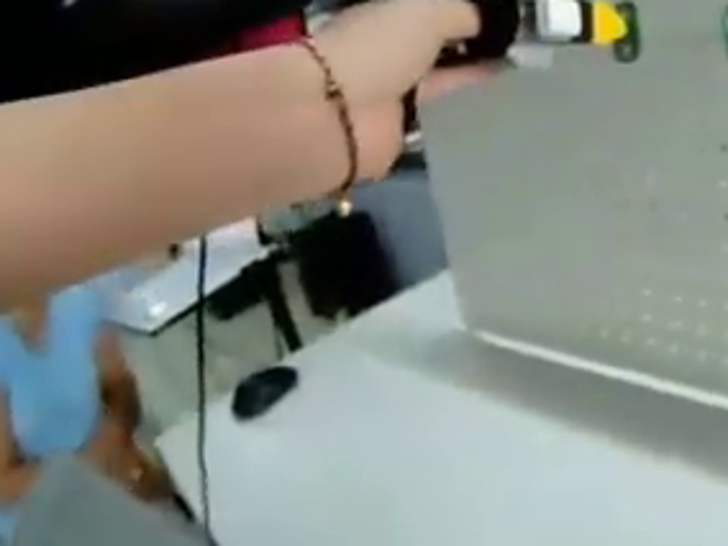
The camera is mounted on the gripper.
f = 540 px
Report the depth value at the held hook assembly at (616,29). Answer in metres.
About 0.283 metres.
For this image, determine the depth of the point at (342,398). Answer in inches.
Its depth is about 24.6 inches.
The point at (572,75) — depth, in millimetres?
Looks like 410 millimetres.
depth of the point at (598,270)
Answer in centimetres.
46.2 centimetres or so.
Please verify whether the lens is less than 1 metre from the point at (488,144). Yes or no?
Yes.
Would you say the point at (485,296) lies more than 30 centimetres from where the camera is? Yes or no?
Yes.
